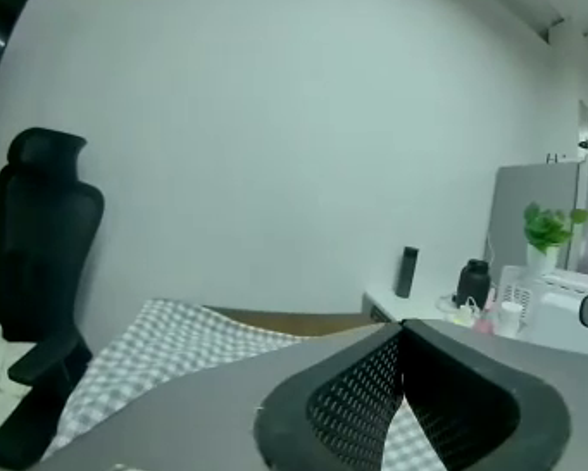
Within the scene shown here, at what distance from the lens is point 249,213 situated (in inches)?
39.90

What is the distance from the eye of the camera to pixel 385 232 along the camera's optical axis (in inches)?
42.82

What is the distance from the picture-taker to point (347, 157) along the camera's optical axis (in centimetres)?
101.1

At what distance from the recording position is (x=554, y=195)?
74.6cm

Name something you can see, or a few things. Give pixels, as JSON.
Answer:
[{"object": "checked cloth", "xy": [416, 449]}]

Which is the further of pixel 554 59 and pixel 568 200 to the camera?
pixel 554 59

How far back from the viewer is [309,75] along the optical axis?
0.930m

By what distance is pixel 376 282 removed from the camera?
1127 mm

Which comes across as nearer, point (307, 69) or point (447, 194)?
point (307, 69)

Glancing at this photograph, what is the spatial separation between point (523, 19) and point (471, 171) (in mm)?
1416

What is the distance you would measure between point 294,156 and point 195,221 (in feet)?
1.431

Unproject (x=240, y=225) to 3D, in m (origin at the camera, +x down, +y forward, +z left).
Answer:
(-0.036, 1.019, 0.199)

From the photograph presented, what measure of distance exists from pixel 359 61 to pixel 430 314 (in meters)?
1.092

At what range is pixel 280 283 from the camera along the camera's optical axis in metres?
1.078

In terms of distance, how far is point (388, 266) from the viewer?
44.18 inches

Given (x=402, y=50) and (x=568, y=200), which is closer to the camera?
(x=568, y=200)

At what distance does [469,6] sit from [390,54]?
741 millimetres

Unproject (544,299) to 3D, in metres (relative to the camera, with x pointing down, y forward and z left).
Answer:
(0.207, 0.474, -0.622)
